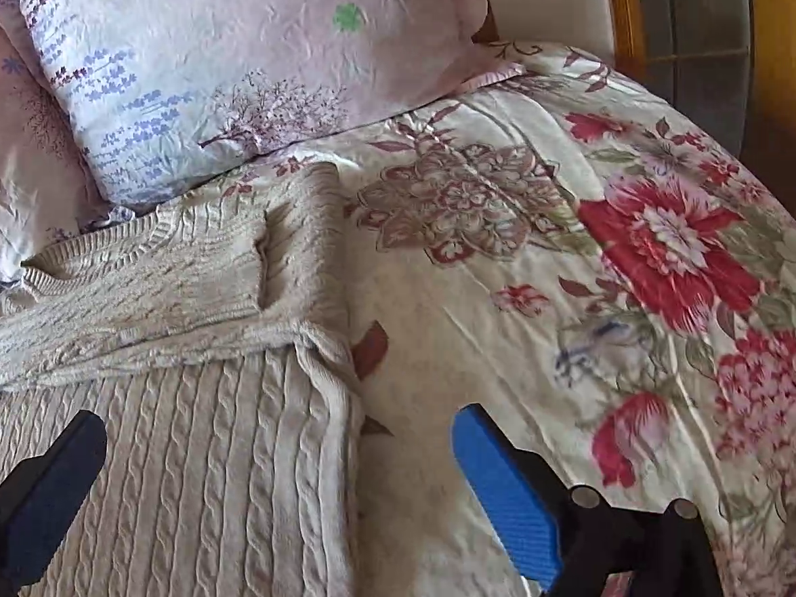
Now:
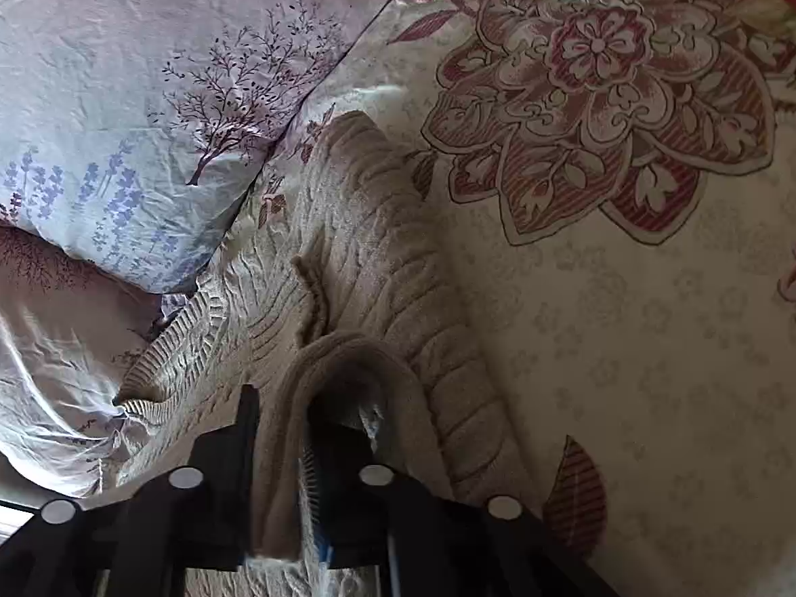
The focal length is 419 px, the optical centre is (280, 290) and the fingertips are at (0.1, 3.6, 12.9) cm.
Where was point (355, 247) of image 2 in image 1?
[304, 216]
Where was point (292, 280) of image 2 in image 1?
[257, 219]
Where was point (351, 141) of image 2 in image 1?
[324, 174]
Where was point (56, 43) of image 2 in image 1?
[206, 13]
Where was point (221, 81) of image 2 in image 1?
[267, 102]
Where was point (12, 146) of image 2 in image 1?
[116, 41]
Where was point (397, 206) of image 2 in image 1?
[333, 210]
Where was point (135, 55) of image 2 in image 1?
[240, 55]
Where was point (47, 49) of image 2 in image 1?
[198, 11]
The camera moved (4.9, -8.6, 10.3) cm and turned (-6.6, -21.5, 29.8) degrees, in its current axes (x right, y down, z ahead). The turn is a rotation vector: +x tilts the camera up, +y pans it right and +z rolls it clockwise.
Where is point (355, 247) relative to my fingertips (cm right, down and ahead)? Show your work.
In image 1: (304, 216)
Lens distortion: small
Without the rotation = (304, 216) rotated by (6.6, 21.5, -29.8) degrees = (409, 113)
Shift in y = 113 - 247 = -134 px
Pixels from centre = 113 - 290 = -177 px
Depth = (focal length × move down - pixels from centre × move ahead) / shift = (419 × (-8.6) - (-177) × 10.3) / (-134) = (-3603.4 - (-1823.1)) / (-134) = -1780.3 / (-134) = 13.3 cm
Right of the camera = (x - centre x) × depth / focal length = (355 - 280) × 13.3 / 419 = 2.4 cm
Down from the camera = (y - centre y) × depth / focal length = (247 - 290) × 13.3 / 419 = -1.4 cm
From the fingertips = (right, down, depth) - fingertips = (2.4, -1.4, 13.3) - (0.1, 3.6, 12.9) = (2.3, -5.0, 0.4) cm
Would the fingertips close on that exact spot? no
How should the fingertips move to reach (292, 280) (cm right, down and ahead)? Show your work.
In image 1: (257, 219)
Lens distortion: small
Without the rotation = (257, 219) rotated by (6.6, 21.5, -29.8) degrees = (365, 147)
Shift in y = 147 - 280 = -133 px
Pixels from centre = 147 - 290 = -143 px
Depth = (focal length × move down - pixels from centre × move ahead) / shift = (419 × (-8.6) - (-143) × 10.3) / (-133) = (-3603.4 - (-1472.9)) / (-133) = -2130.5 / (-133) = 16.0 cm
Right of the camera = (x - centre x) × depth / focal length = (292 - 280) × 16.0 / 419 = 0.5 cm
Down from the camera = (y - centre y) × depth / focal length = (280 - 290) × 16.0 / 419 = -0.4 cm
From the fingertips = (right, down, depth) - fingertips = (0.5, -0.4, 16.0) - (0.1, 3.6, 12.9) = (0.4, -4.0, 3.1) cm
Would the fingertips close on that exact spot? no
